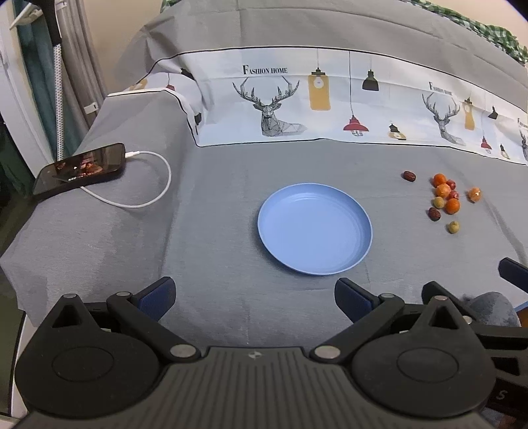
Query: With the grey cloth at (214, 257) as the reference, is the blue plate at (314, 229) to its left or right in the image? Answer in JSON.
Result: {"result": "right"}
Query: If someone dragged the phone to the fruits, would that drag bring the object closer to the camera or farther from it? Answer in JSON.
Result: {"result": "farther"}
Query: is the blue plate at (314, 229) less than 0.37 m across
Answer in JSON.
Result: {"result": true}
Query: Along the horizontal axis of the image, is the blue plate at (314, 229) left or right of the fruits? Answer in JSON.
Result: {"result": "left"}
